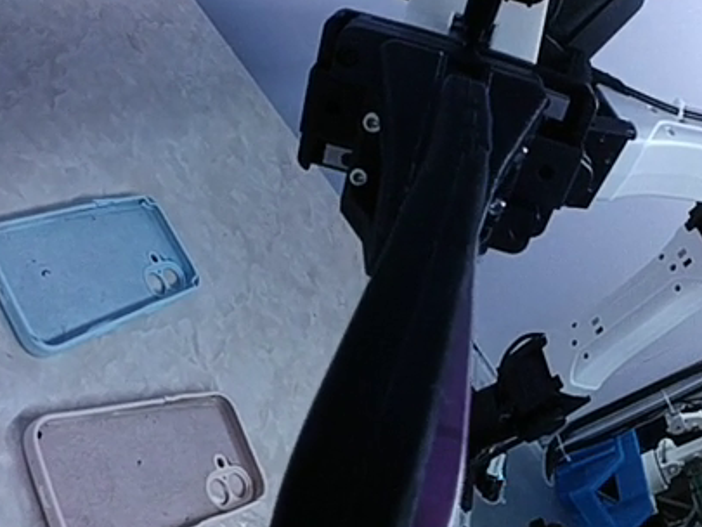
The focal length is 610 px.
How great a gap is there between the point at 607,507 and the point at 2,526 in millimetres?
852

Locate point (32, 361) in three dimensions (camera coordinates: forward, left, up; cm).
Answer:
(27.8, 16.1, -5.0)

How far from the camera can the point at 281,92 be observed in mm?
752

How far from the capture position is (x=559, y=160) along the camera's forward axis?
0.685 feet

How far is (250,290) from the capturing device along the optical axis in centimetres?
47.2

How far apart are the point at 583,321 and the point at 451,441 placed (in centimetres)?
55.8

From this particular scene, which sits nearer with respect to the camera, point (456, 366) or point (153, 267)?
point (456, 366)

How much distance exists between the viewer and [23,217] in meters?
0.31

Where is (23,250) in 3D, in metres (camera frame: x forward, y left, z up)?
(0.302, 0.179, 0.007)

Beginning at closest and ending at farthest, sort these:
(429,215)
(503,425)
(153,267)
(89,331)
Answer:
(429,215), (89,331), (153,267), (503,425)

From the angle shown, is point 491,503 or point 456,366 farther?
point 491,503

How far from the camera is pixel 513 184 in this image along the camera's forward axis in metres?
0.21

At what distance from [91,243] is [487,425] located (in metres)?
0.43

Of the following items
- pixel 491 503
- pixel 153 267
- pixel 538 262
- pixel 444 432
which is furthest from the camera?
pixel 538 262

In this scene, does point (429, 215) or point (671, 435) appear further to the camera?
point (671, 435)

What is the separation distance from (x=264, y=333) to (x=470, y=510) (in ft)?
1.00

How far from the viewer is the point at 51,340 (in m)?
0.29

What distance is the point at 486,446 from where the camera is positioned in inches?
24.10

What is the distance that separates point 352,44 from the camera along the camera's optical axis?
19.8 cm

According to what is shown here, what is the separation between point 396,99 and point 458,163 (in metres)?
0.08

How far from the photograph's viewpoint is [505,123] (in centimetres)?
17.4

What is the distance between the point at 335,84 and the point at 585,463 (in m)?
0.81

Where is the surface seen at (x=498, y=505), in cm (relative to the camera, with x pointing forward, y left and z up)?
(64.9, -16.8, -27.5)
